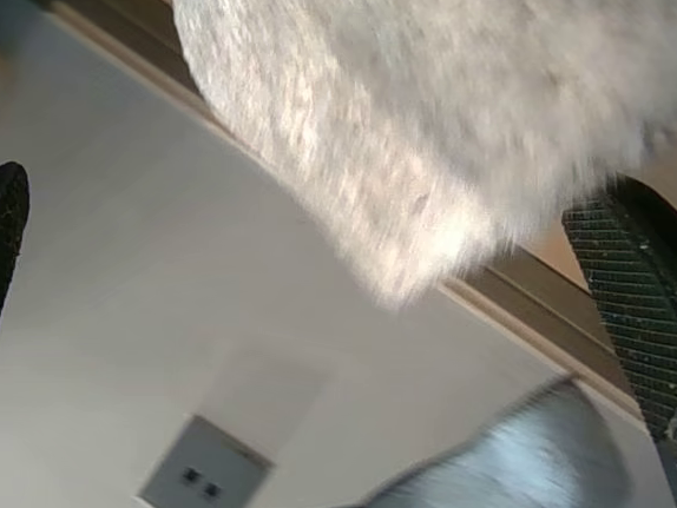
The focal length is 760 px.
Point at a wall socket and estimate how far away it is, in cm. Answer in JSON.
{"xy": [199, 489], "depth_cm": 69.6}
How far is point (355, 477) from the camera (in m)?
0.700
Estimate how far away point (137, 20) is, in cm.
71.8
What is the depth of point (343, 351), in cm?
70.8
